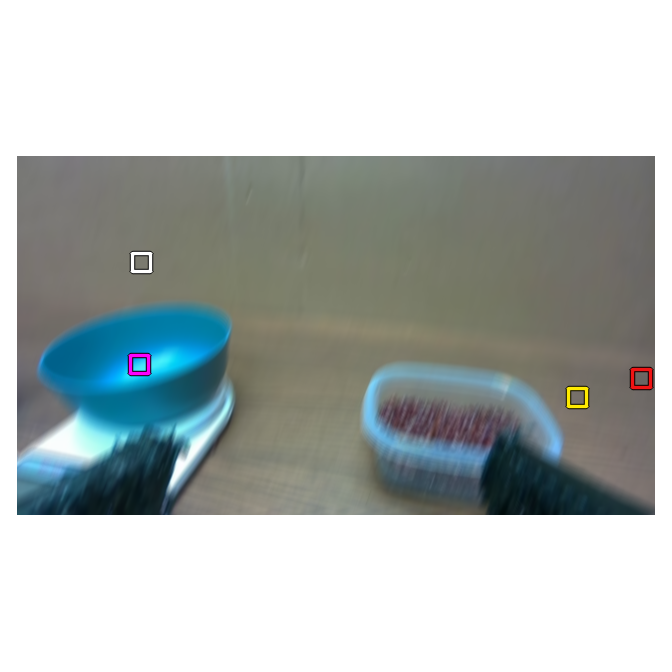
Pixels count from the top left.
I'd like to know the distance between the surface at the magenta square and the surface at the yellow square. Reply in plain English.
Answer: The distance is about 0.559 metres.
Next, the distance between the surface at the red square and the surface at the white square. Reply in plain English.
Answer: Estimated: 0.905 metres.
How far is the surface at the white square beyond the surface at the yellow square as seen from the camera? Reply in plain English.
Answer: Something like 0.242 metres.
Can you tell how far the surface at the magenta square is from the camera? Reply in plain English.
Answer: Maybe 0.383 metres.
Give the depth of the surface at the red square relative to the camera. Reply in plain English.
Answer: Close to 0.478 metres.
